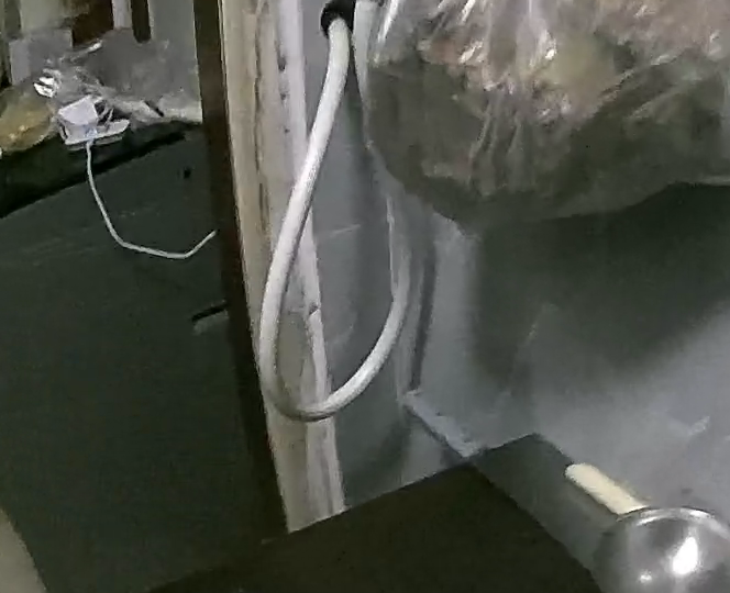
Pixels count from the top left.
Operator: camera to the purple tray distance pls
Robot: The camera can't see the purple tray from here.
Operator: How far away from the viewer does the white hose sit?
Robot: around 68.9 centimetres
